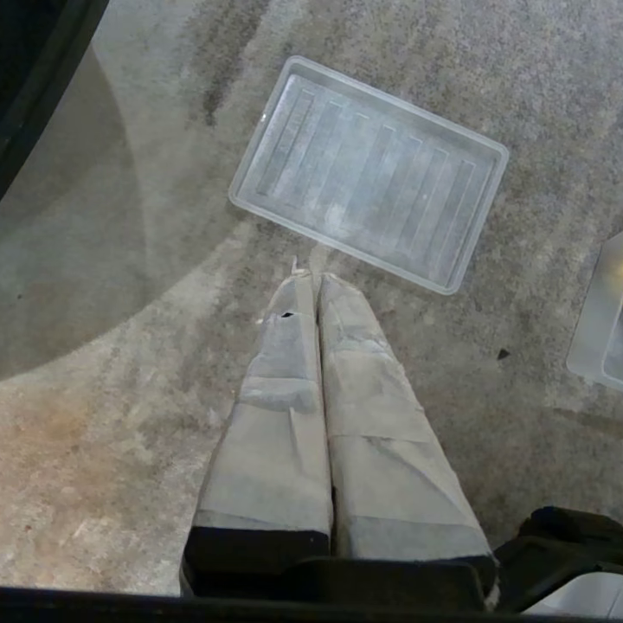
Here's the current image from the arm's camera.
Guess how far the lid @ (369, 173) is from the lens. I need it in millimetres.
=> About 628 millimetres
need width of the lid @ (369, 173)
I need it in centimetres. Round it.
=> About 19 centimetres
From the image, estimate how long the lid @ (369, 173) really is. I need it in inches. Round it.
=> About 11 inches
